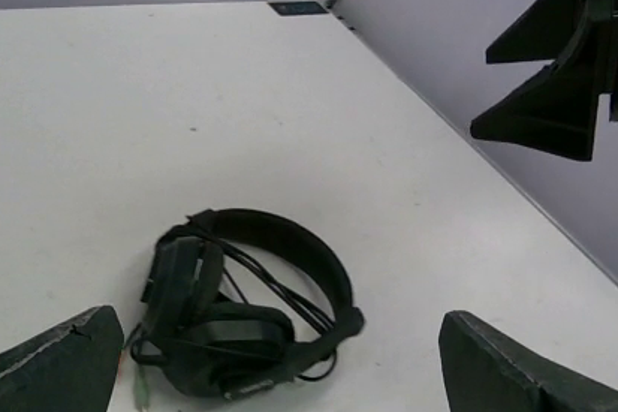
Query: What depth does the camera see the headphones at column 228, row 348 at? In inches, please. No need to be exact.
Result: 15 in
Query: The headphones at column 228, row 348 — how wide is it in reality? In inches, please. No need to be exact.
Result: 7 in
